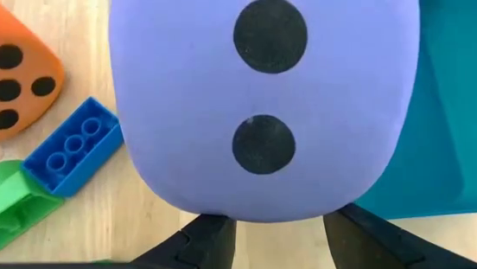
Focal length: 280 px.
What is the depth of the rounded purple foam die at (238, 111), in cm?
7.3
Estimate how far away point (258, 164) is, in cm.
7.7
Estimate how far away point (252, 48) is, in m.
0.067
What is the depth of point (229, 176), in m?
0.078
